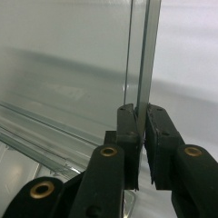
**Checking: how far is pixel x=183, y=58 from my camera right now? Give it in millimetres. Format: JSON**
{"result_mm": 156}

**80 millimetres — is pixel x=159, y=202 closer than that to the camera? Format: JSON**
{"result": false}

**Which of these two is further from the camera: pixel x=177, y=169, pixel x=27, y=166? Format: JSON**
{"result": "pixel x=27, y=166"}

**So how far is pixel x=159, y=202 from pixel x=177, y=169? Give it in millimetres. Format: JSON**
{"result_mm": 86}

